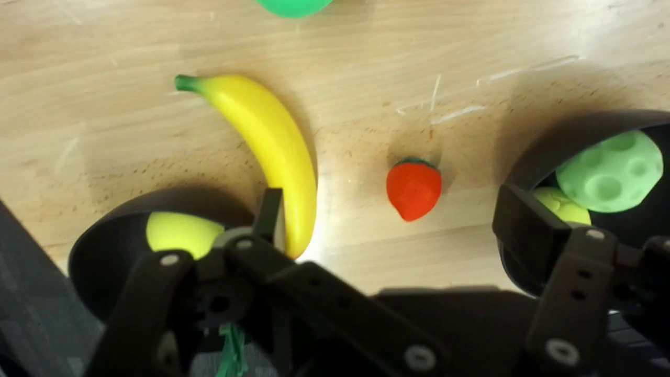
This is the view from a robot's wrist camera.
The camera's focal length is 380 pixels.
Looking at the image, the red strawberry at (x=412, y=179) is positioned relative to the banana at (x=249, y=106) in this vertical direction: down.
Moving the banana at (x=249, y=106) over to the red strawberry at (x=412, y=179) requires a horizontal shift in the frame to the right.
